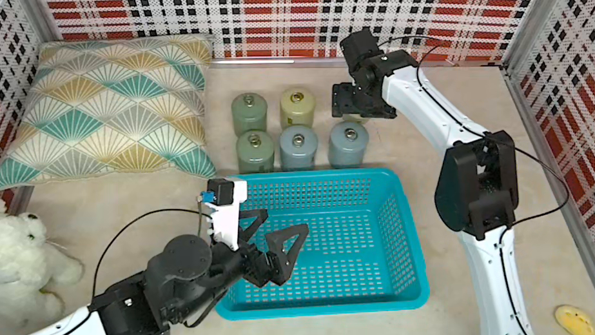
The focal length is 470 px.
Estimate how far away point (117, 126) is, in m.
0.92
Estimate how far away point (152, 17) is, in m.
1.19
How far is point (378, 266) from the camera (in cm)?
89.5
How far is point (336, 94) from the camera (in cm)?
96.9
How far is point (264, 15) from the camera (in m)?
1.19
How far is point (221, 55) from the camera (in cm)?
129.0
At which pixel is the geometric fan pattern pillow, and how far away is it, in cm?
(127, 106), 93.6 cm
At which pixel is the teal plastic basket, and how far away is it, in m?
(358, 252), 0.912 m
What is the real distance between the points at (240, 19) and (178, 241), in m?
0.75
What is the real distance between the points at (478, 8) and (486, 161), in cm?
63.4
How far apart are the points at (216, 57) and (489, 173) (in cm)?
81.3
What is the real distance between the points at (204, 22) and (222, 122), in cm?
27.1
